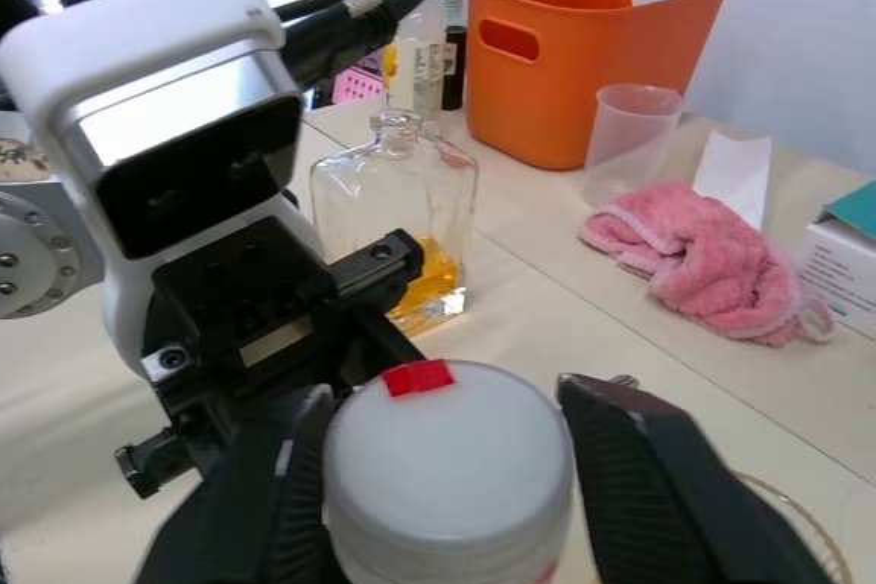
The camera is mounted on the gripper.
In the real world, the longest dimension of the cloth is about 166 millimetres.
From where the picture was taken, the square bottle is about 343 millimetres away.
